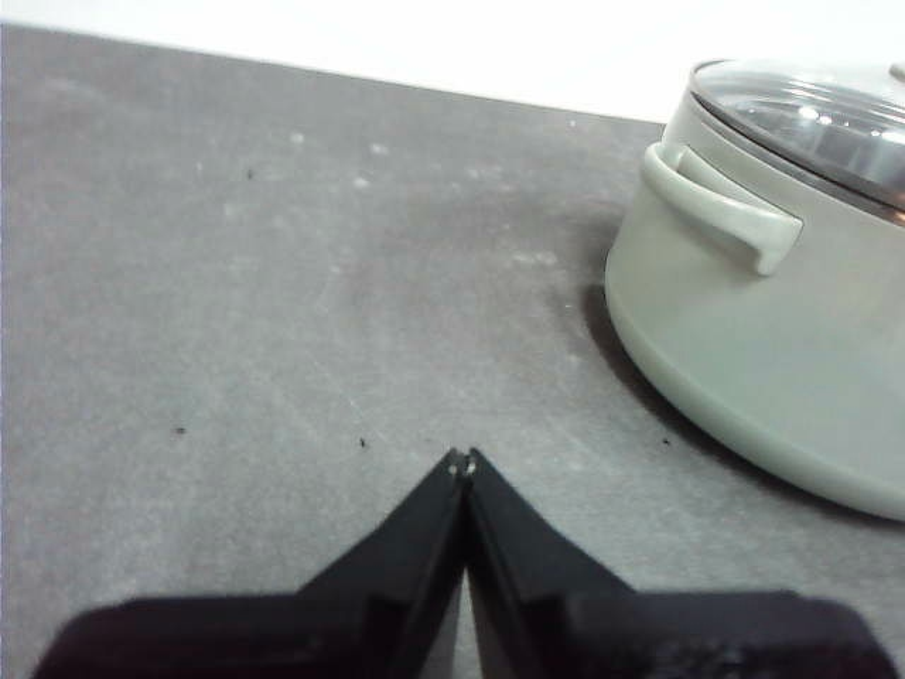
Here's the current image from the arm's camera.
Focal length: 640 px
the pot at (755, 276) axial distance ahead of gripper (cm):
13.1
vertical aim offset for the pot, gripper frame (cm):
0.6 up
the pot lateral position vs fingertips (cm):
11.5 right
